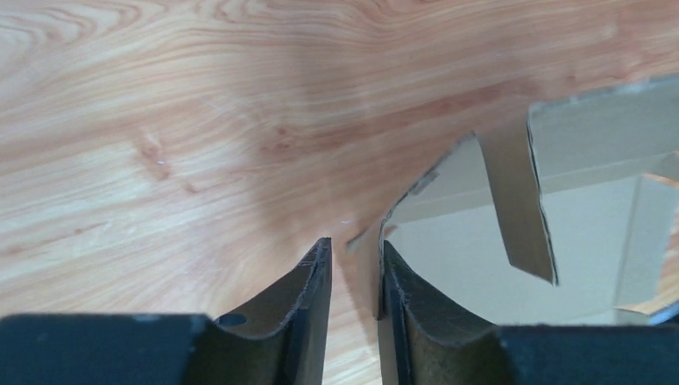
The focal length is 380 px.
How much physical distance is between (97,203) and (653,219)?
49.6cm

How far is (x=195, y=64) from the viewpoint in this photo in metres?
0.28

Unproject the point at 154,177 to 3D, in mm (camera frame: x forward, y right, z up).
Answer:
(271, -129, 10)

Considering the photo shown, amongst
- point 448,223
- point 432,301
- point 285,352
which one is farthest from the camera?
point 448,223

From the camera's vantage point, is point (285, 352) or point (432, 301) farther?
point (432, 301)

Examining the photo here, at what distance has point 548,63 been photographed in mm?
343

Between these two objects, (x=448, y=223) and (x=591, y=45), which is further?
(x=591, y=45)

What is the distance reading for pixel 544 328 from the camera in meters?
0.03

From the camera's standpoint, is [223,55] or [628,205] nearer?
[223,55]

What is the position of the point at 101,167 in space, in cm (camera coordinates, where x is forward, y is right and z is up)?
(26.3, -16.2, 1.7)

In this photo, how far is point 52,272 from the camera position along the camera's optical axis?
258 millimetres

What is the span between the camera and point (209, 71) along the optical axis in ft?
0.91

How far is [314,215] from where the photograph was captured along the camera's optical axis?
0.974 ft

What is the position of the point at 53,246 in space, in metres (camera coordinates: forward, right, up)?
(0.258, -0.191, -0.036)

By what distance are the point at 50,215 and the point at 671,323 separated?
0.58m

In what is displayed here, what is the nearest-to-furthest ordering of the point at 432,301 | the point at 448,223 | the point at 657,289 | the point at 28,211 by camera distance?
the point at 432,301 < the point at 28,211 < the point at 448,223 < the point at 657,289

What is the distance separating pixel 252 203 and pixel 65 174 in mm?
123

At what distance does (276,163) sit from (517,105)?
8.71 inches

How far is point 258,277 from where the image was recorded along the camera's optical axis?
28.8 centimetres

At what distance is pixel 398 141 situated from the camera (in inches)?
12.25

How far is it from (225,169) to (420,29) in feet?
0.64

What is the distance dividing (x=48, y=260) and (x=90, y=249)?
1.01 inches

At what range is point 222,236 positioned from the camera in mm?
282
